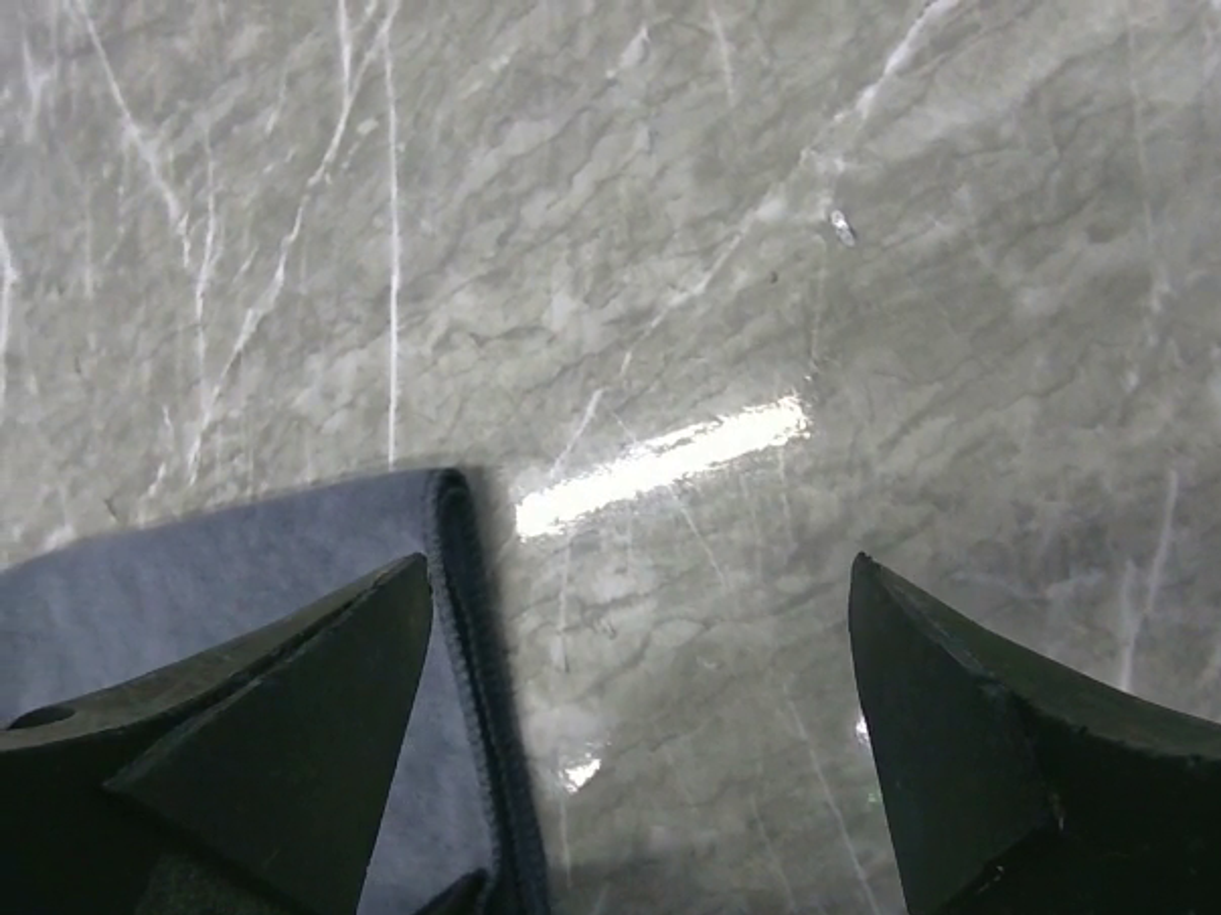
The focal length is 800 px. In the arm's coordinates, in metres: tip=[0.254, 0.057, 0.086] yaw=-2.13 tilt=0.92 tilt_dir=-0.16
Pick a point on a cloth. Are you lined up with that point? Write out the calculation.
Cloth: pixel (102, 612)
Spot straight below the gripper: (779, 536)
Offset right in the image ≈ -0.300 m
Offset up in the image ≈ -0.047 m
Image right, in the arm's axes = (cos(yaw), sin(yaw)) = (cos(-2.13), sin(-2.13)) = (-0.531, -0.848)
Image up, in the arm's axes = (-sin(yaw), cos(yaw)) = (0.848, -0.531)
Move = offset right · image right + offset up · image up = -0.300 · (-0.531, -0.848) + (-0.047) · (0.848, -0.531) = (0.119, 0.279) m
Goal = tip + move = (0.254, 0.057) + (0.119, 0.279) = (0.373, 0.336) m
Length of the move = √(0.119² + 0.279²) = 0.303 m
Lined up (within 0.02 m)? 0.303 ≥ 0.02, so no
